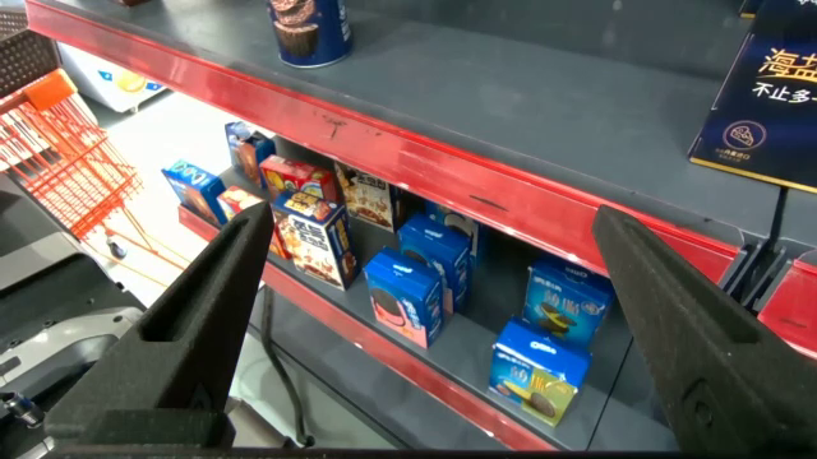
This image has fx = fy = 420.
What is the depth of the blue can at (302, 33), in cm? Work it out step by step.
Real size ≈ 6.2 cm
Endpoints: (276, 33), (350, 33)
Size in pixels = 350 − 276 = 74 px
Depth = focal length × real size ÷ size in pixels = 420 × 6.2 ÷ 74 = 35.2 cm
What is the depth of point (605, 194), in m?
0.234
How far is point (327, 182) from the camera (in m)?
0.764
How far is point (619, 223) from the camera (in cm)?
11.2
